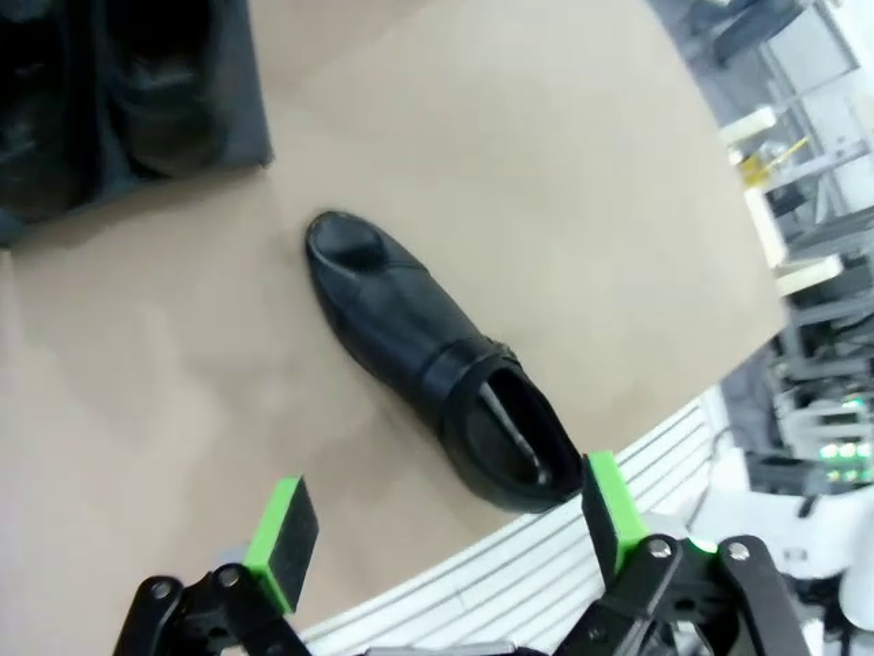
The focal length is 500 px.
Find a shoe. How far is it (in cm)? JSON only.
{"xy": [437, 369], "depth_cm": 31.3}
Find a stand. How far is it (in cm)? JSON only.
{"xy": [205, 97], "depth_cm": 20.9}
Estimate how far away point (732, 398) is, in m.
1.904
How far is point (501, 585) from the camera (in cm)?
53.7
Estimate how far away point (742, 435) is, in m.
1.899
